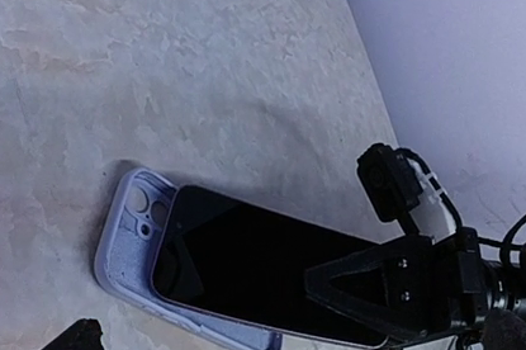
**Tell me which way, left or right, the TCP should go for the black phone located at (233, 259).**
Left.

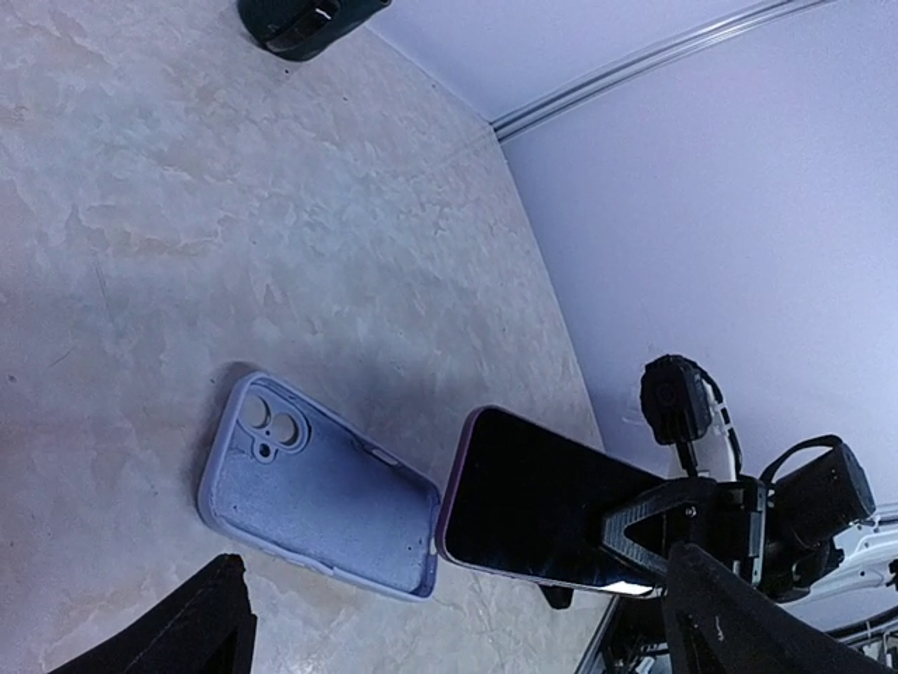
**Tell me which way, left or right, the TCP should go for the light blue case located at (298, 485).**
Left.

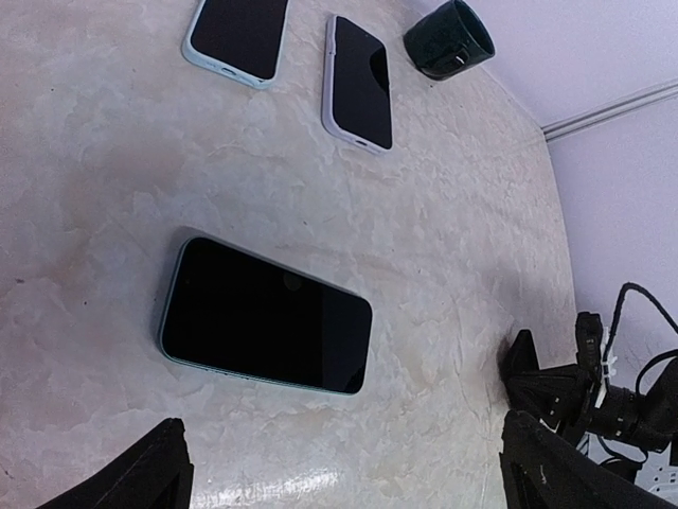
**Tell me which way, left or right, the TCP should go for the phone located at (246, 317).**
Left.

